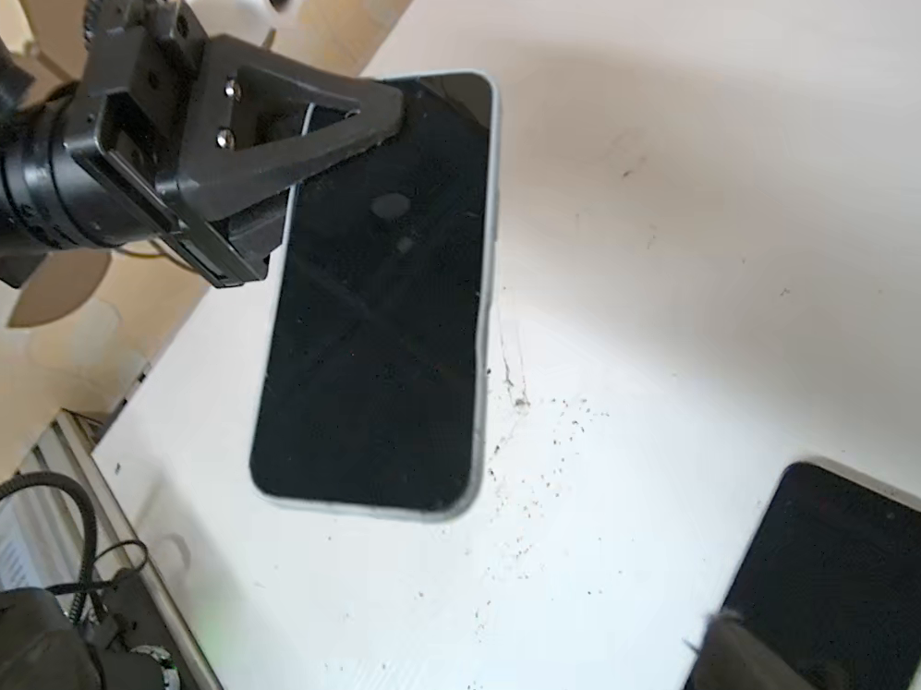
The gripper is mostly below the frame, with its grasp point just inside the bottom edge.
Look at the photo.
Operator: Determine if the end effector, advanced 0.04 m along its pointing direction, would still be short of the phone located at x=371, y=405. Return a boolean.
Robot: true
Operator: distance left right from fingers to the phone located at x=371, y=405?
Robot: 0.004 m left
